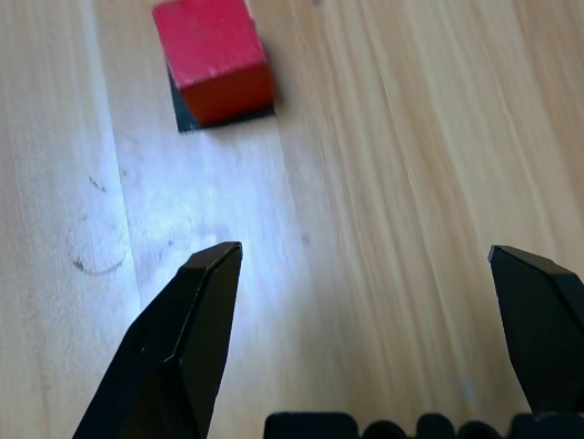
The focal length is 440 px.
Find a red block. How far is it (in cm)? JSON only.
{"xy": [212, 49], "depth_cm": 18.2}
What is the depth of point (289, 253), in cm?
20.8
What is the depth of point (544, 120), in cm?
22.4
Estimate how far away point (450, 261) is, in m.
0.210
